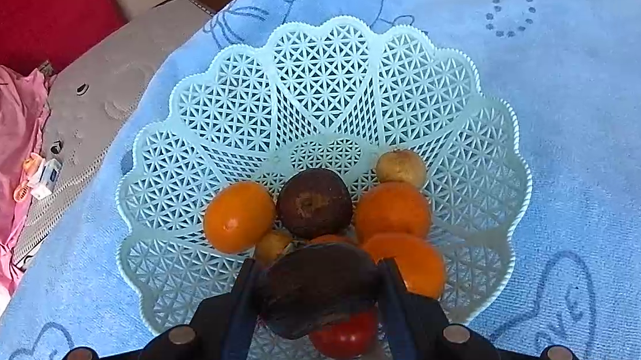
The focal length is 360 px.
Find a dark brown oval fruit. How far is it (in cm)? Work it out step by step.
Location: (314, 203)
Edge pixels: (277, 211), (349, 195)
Size in pixels = √((349 − 277)² + (211 − 195)²) = 74 px
Actual size ≈ 4.0 cm
Distance from the camera = focal length × actual size ÷ size in pixels = 360 × 4.0 ÷ 74 = 19.5 cm
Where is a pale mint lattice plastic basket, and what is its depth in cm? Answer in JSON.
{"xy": [333, 94], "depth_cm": 23.9}
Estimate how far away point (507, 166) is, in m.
0.152
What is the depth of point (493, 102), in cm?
16.6
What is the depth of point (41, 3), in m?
2.001
